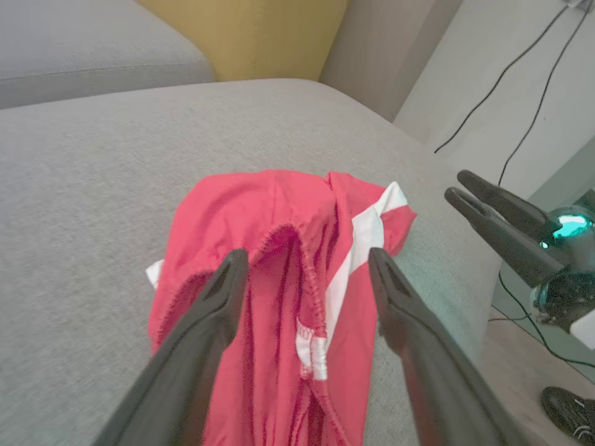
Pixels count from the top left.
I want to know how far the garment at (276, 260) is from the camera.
18.5 cm.
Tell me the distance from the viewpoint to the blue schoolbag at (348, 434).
No blue schoolbag in view.
